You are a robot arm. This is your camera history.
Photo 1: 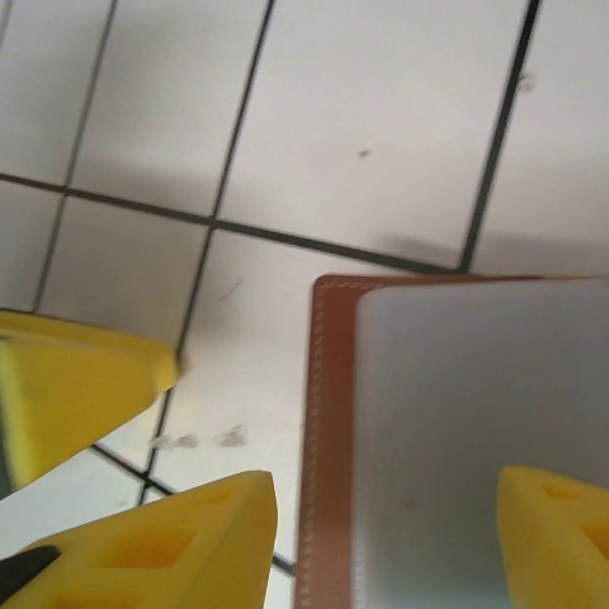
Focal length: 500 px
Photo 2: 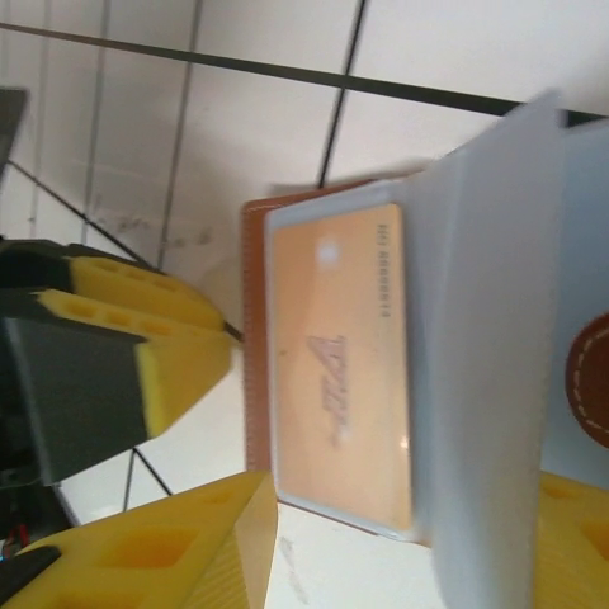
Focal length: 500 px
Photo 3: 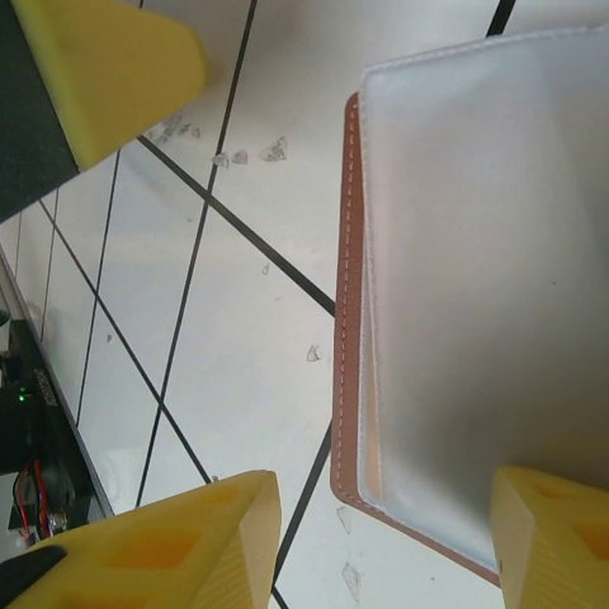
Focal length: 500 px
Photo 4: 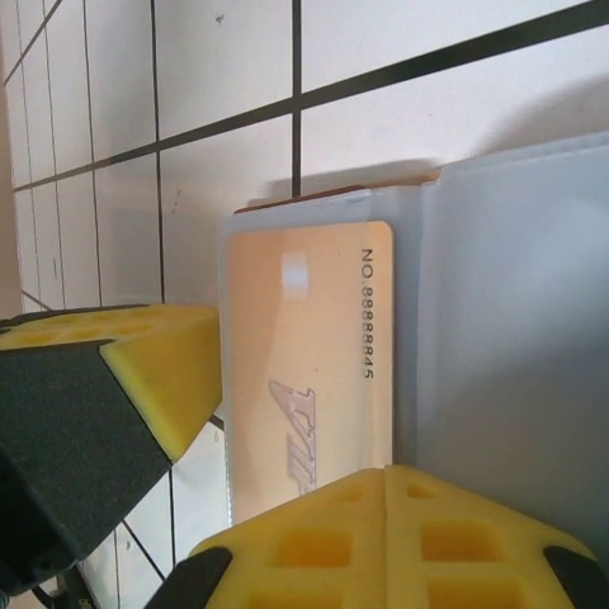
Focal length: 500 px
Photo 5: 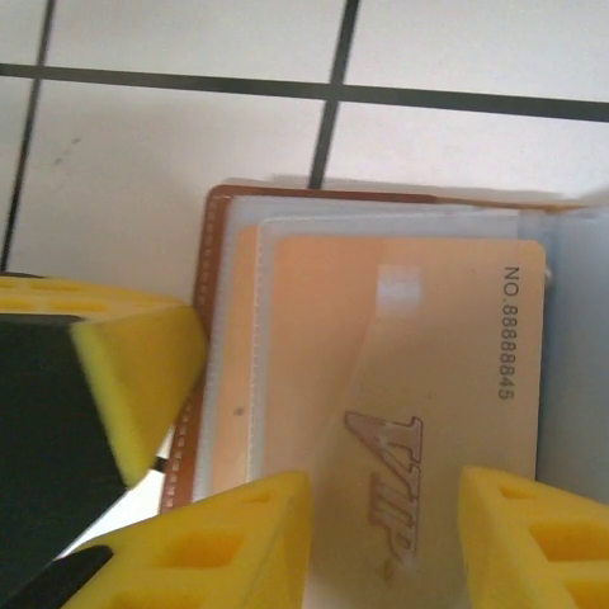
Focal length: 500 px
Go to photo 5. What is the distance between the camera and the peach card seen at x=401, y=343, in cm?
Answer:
It's about 9.7 centimeters away.
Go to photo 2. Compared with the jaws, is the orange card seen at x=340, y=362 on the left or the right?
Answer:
It's left for the orange card seen at x=340, y=362.
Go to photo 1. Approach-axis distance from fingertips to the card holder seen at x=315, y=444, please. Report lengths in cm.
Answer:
The card holder seen at x=315, y=444 is 2.3 centimeters ahead.
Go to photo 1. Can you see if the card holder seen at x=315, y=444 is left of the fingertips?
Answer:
Yes
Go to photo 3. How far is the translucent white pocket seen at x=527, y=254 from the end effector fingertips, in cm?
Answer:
About 5.0 centimeters.
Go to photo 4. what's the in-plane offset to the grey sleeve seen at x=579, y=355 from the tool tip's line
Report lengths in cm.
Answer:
Slide 2.5 centimeters to the right and 3.7 centimeters up.
